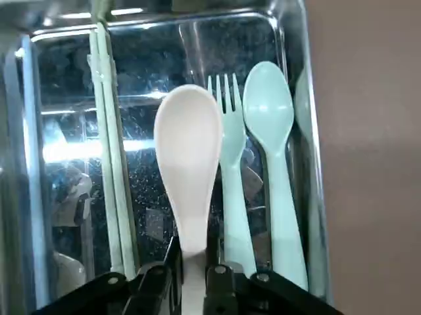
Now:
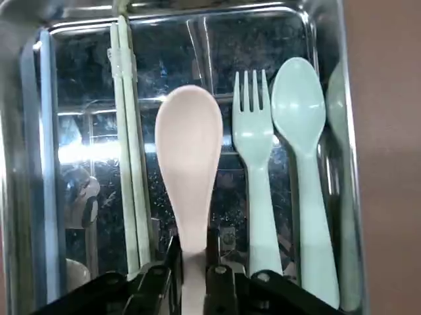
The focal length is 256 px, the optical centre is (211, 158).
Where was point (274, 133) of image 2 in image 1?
[246, 133]
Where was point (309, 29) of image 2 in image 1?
[278, 34]
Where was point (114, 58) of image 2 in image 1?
[94, 63]
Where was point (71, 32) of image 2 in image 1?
[52, 39]
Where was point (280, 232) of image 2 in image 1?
[253, 226]
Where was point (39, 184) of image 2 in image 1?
[25, 183]
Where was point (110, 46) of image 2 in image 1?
[89, 53]
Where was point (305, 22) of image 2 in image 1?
[274, 27]
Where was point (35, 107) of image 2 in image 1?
[19, 112]
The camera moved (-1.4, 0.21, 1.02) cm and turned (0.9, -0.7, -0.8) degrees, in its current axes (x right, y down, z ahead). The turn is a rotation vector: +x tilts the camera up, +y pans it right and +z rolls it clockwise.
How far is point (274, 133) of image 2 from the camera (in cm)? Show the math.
Same point in image 1: (246, 133)
Lens distortion: small
Corrected for the turn = (246, 133) rotated by (-0.9, 0.7, 0.8) degrees = (249, 138)
Shift in x = 249 - 274 = -25 px
Pixels from centre = 249 - 211 = 38 px
Depth = (focal length * move right - pixels from centre * move ahead) / shift = (256 * (-1.4) - 38 * 1.02) / (-25) = (-358.4 - 38.76) / (-25) = -397.16 / (-25) = 15.9 cm
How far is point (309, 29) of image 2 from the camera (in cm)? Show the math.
Same point in image 1: (278, 34)
Lens distortion: small
Corrected for the turn = (278, 34) rotated by (-0.9, 0.7, 0.8) degrees = (283, 39)
Shift in x = 283 - 309 = -26 px
Pixels from centre = 283 - 211 = 72 px
Depth = (focal length * move right - pixels from centre * move ahead) / shift = (256 * (-1.4) - 72 * 1.02) / (-26) = (-358.4 - 73.44) / (-26) = -431.84 / (-26) = 16.6 cm
